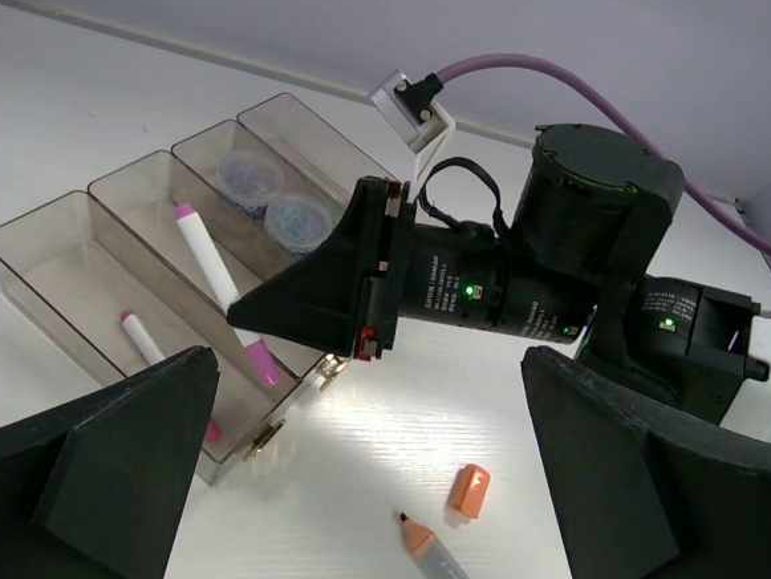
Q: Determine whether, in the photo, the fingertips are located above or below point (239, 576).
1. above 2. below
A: 1
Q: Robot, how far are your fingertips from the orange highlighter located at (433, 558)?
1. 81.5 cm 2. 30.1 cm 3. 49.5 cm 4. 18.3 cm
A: 2
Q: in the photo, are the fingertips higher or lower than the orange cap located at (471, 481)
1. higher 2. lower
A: 1
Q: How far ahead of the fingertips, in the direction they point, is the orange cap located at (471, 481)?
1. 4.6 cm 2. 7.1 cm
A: 2
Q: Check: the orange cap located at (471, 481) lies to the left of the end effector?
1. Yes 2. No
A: 2
